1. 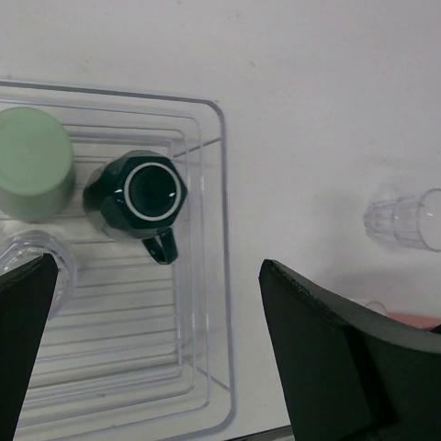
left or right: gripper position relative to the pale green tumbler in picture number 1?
Right.
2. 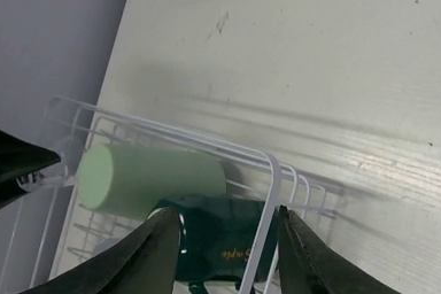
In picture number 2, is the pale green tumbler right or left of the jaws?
Left.
